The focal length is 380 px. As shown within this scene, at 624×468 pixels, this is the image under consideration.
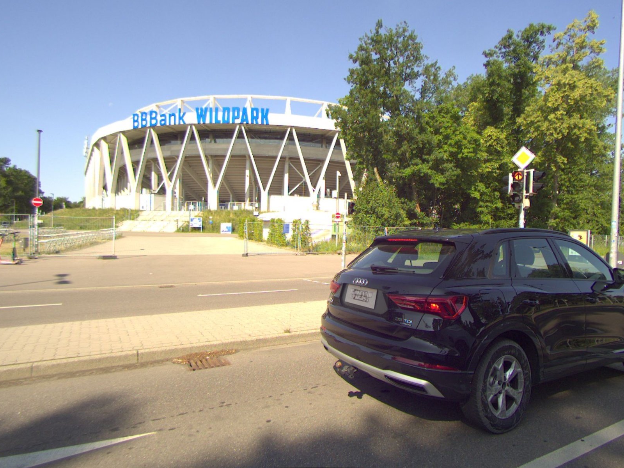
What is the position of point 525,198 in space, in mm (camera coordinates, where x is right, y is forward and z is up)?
(23071, 41199, 3722)

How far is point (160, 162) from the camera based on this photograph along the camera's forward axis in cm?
7947

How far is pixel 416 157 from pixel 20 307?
92.9 ft

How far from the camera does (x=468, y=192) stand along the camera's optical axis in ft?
114

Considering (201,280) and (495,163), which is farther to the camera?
(495,163)

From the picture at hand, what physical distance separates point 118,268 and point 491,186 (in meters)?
36.2

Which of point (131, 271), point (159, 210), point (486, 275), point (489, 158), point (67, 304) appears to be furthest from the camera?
point (159, 210)

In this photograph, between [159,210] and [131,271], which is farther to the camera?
[159,210]

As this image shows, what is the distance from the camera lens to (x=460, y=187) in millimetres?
36995

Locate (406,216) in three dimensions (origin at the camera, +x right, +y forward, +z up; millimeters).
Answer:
(8958, 36018, 1598)

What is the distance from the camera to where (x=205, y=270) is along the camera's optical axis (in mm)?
15647

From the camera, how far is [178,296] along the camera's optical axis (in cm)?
952

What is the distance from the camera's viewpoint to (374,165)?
3581 centimetres

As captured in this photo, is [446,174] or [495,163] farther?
[495,163]

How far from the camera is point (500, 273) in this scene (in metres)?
3.07

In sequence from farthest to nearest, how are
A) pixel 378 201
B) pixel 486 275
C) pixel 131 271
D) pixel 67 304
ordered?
pixel 378 201, pixel 131 271, pixel 67 304, pixel 486 275

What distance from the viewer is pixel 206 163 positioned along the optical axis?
77.7 metres

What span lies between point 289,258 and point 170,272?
25.2ft

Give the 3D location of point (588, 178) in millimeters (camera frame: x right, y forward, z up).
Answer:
(35462, 48634, 6852)

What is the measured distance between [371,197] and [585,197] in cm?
2870

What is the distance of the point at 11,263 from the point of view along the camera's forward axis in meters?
15.2

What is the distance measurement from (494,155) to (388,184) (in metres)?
11.1

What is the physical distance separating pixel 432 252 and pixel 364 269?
2.00 ft
